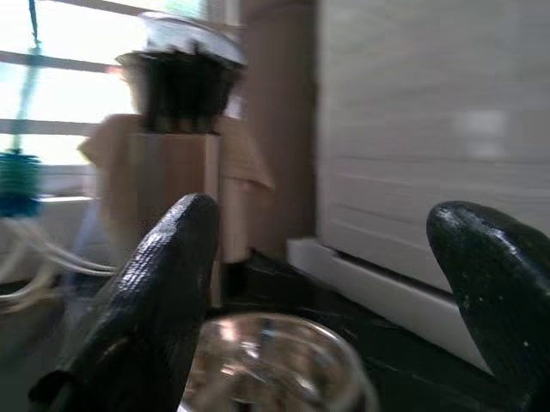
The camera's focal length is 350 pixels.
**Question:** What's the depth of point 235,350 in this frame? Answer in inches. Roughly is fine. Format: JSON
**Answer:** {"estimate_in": 12}

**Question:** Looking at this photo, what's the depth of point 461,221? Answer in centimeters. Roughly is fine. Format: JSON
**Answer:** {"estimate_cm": 9}

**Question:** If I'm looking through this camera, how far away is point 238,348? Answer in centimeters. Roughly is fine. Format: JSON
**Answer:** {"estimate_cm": 31}

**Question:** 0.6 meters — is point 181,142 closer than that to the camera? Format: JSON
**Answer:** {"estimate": true}

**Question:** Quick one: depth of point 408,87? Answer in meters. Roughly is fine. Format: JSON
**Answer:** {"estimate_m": 0.46}

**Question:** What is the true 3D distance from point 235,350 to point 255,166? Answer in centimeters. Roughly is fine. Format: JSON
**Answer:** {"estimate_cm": 32}

